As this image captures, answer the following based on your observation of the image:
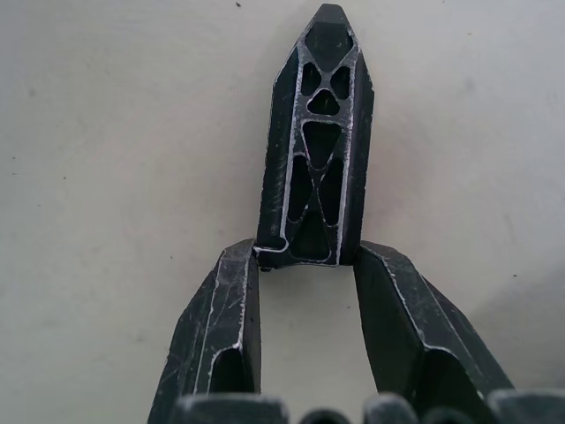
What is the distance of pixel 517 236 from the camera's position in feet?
0.34

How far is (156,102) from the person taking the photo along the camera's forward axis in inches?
3.98

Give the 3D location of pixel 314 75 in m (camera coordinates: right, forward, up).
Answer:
(0.007, 0.086, 0.035)

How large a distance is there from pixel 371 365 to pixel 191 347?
4.1 cm

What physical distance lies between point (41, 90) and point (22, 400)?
3.62 inches

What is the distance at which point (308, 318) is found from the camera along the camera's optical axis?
0.305 ft

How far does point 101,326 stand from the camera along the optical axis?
0.339ft

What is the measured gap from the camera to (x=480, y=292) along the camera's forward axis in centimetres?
10.2

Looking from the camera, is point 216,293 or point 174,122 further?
point 174,122

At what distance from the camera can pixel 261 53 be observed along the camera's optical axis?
9.9 cm

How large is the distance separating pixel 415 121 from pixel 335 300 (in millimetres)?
56

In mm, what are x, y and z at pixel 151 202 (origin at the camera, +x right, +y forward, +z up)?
(-40, 102, 4)

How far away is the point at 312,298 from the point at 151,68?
0.265 feet

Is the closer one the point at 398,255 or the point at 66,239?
the point at 398,255

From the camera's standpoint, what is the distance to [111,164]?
10.2 centimetres

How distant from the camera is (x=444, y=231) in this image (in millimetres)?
101

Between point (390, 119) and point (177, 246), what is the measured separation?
0.07 m

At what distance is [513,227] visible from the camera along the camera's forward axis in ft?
0.34

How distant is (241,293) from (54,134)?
79mm

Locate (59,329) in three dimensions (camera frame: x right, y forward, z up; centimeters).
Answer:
(-6.8, 10.3, -3.4)

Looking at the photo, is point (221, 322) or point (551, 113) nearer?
point (221, 322)
